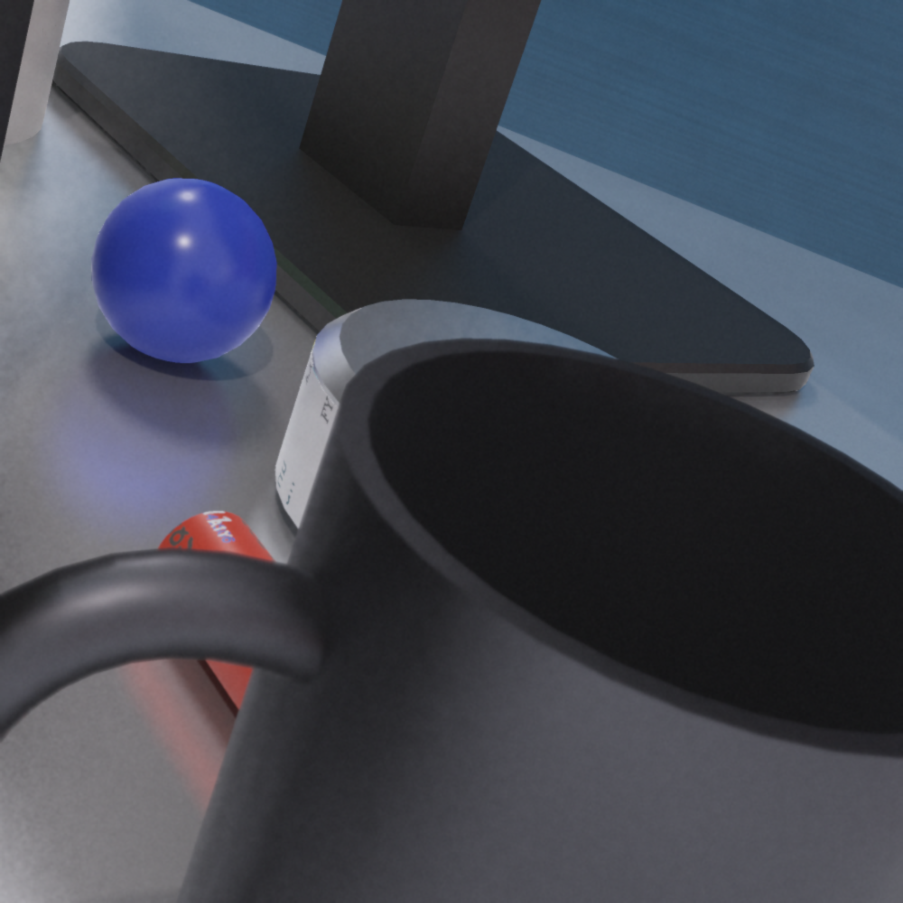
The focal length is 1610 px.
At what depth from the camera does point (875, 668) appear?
0.181 meters

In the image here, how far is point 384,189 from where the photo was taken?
1.508 feet

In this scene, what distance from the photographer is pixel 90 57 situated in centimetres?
50.6

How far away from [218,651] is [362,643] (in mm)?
13

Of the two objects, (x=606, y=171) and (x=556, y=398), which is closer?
(x=556, y=398)

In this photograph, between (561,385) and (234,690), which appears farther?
(234,690)

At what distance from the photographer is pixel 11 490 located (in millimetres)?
287

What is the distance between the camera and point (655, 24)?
0.760m

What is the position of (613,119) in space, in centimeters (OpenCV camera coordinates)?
(7.9, -16.1, 78.1)

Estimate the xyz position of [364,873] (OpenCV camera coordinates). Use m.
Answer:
(-0.008, 0.037, 0.142)

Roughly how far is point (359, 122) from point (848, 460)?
0.308m

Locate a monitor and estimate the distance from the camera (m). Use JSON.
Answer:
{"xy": [414, 186], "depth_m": 0.453}

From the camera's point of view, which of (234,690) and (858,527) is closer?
(858,527)

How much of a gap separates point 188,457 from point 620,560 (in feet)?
0.463

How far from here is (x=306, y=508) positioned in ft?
0.514

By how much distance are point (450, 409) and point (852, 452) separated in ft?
0.937

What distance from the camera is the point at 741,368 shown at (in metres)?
0.447

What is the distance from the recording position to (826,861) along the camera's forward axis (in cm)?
13.3
